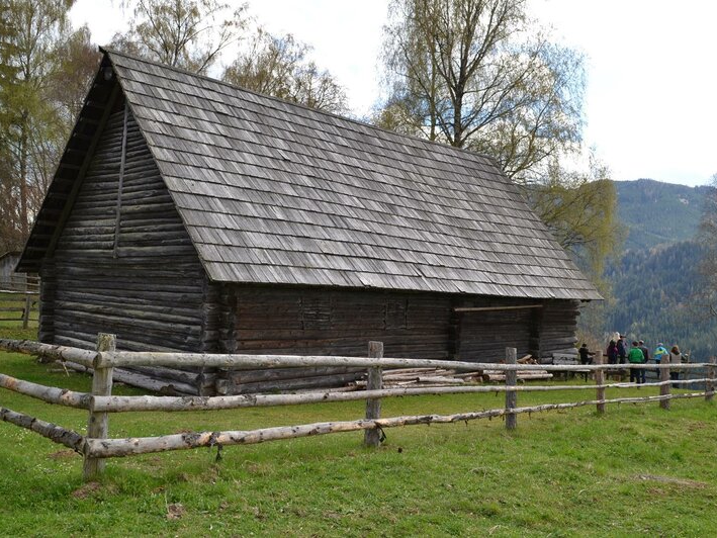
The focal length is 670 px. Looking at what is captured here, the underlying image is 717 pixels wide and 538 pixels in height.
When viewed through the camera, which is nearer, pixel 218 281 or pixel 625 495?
pixel 625 495

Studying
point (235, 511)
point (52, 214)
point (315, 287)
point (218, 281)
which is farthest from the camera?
point (52, 214)

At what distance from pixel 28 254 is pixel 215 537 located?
13.6 m

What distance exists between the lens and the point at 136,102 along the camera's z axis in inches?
516

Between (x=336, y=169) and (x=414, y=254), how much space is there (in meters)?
2.89

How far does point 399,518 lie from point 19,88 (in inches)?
1173

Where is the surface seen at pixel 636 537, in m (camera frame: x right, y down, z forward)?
(2.24, 2.16, 5.35)

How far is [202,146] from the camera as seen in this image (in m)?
13.5

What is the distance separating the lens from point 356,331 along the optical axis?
14.0 m

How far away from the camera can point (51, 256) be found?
53.9 feet

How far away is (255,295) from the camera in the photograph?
12235mm

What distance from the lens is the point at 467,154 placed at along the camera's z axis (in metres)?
22.5

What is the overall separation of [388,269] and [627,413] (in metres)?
5.42

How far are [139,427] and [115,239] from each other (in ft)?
20.8

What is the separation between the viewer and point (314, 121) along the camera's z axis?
57.3ft

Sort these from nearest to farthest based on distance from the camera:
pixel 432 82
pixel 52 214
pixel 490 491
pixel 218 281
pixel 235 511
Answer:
1. pixel 235 511
2. pixel 490 491
3. pixel 218 281
4. pixel 52 214
5. pixel 432 82

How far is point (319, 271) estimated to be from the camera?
41.6 ft

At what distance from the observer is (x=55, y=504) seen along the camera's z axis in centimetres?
487

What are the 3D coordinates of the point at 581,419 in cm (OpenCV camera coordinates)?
(371, 249, 1107)

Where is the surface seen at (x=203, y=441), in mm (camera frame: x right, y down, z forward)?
(-1286, 1434, 5652)

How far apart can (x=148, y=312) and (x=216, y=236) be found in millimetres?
2682

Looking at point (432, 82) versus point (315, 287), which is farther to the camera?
point (432, 82)

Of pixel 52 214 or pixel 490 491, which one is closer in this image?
pixel 490 491
